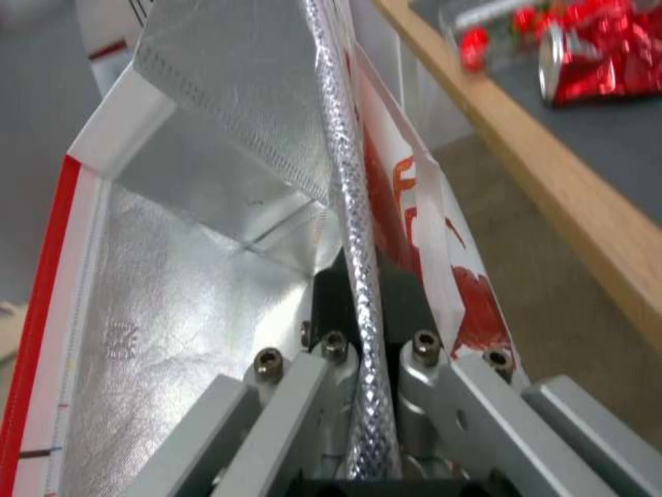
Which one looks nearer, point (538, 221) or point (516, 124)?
point (516, 124)

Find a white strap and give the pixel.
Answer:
(432, 235)

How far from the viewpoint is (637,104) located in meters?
0.291

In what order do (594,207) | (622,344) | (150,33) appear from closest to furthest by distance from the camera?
(150,33) < (594,207) < (622,344)

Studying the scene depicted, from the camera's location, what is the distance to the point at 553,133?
305mm

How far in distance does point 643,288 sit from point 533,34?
300 millimetres

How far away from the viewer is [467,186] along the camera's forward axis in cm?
139.2

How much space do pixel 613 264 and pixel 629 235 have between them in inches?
0.88

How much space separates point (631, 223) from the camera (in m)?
0.226

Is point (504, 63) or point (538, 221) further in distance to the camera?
point (538, 221)

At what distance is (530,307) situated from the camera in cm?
100.6

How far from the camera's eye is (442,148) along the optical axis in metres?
1.586

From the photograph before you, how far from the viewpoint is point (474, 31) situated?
45.1cm

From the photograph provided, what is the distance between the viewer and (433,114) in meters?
1.503

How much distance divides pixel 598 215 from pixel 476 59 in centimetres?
24.3

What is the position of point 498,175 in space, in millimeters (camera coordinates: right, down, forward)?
(698, -237, 1364)

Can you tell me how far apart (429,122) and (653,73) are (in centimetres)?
130.5

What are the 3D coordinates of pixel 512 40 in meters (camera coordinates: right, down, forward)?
(0.233, -0.202, 0.418)
